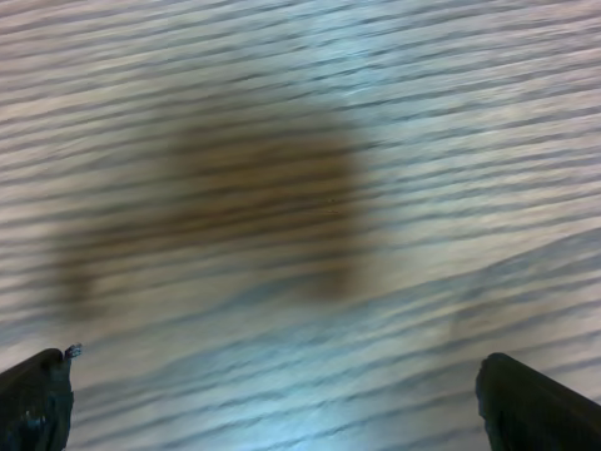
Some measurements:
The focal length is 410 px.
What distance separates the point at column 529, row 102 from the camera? Seen from the camera, the point at column 529, row 102 lies at a depth of 10.1 cm.
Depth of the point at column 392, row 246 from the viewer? The range from the camera to the point at column 392, row 246 is 10.7 cm.
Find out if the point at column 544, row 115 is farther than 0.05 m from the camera Yep.
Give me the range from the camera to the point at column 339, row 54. Seen from the camera, the point at column 339, row 54 lies at a depth of 9.8 cm.
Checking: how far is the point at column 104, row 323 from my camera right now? Seen from the camera, the point at column 104, row 323 lies at a depth of 10.8 cm.
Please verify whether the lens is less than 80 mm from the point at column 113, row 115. Nope.
